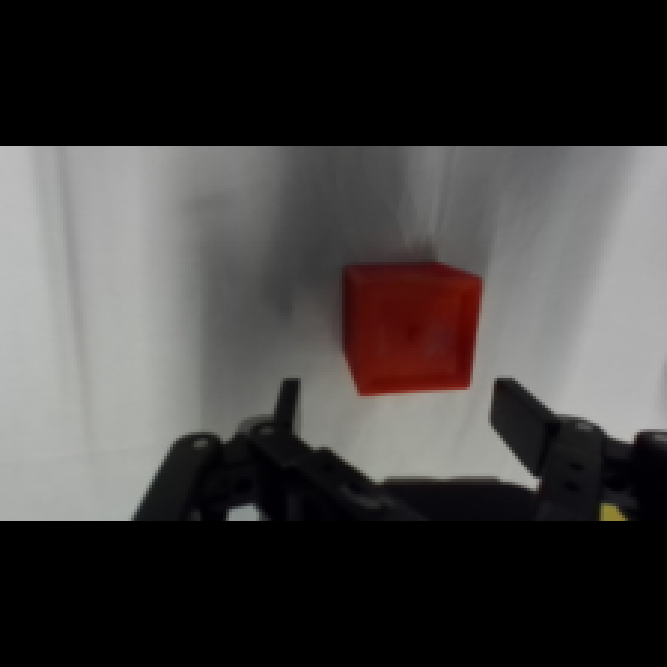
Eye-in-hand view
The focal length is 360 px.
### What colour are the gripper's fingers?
Black

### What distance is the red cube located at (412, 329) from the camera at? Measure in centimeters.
15.9 centimeters

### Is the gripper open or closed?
The gripper is open.

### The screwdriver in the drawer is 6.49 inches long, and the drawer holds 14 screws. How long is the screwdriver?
The screwdriver is 6.49 inches long.

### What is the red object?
A cube-shaped block

